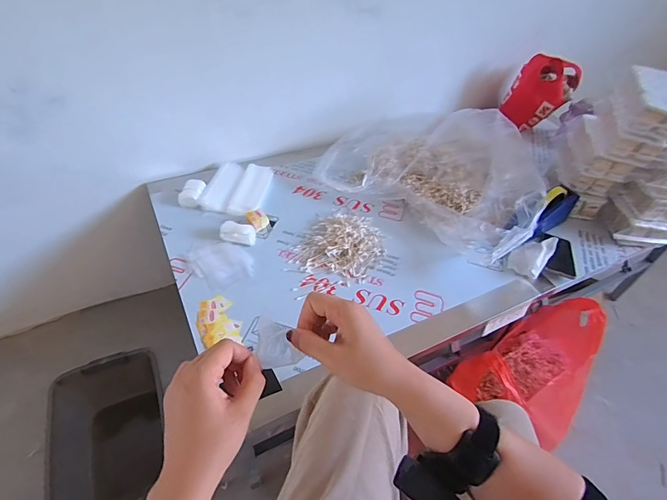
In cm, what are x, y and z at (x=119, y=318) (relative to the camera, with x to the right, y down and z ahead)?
(-74.4, 23.7, 135.7)

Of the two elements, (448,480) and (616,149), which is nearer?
(448,480)

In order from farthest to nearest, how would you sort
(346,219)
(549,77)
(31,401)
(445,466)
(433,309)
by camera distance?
(549,77) > (31,401) > (346,219) > (433,309) > (445,466)

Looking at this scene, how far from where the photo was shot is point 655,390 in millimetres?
1236

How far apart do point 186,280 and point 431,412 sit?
69.8 centimetres

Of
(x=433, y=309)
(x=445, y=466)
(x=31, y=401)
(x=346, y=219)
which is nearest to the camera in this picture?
(x=445, y=466)

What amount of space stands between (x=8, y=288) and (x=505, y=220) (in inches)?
59.21

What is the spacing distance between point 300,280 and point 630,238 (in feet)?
2.95

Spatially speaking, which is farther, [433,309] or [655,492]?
[655,492]

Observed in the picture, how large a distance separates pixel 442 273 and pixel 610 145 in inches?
20.08

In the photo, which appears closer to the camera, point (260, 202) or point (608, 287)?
point (260, 202)

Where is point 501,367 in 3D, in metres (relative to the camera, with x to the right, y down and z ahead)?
(0.365, 0.256, 0.851)

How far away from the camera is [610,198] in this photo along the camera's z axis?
106.4 centimetres

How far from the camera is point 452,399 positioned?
351 millimetres

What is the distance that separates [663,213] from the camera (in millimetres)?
1019

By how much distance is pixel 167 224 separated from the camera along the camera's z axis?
1.01 m

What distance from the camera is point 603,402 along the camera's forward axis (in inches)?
47.86

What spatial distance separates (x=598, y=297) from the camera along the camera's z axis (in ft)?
4.63

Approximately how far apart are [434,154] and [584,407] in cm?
89.5

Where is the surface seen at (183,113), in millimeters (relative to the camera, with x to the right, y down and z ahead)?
(-467, -425, 1215)

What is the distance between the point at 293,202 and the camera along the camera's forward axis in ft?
3.62

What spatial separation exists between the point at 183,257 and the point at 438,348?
68.8 cm

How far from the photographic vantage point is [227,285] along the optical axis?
2.916ft
